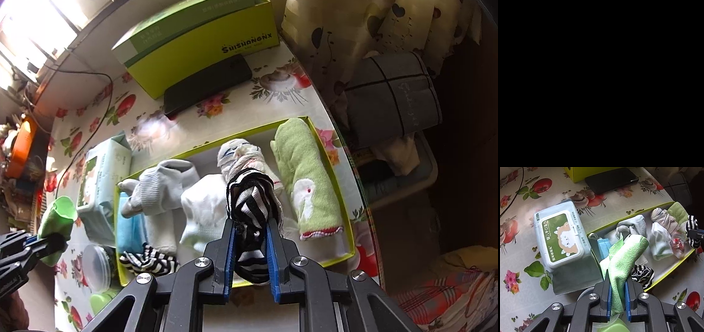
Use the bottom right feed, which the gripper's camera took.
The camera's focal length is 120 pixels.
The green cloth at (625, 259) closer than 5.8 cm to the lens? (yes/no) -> No.
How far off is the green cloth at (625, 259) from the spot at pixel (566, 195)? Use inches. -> About 10.8 in.
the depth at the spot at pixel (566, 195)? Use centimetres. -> About 29.4 cm.
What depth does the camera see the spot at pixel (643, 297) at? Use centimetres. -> About 7.7 cm.
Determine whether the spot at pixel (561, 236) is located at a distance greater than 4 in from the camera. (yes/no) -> Yes.
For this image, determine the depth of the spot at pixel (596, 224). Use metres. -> About 0.278 m.
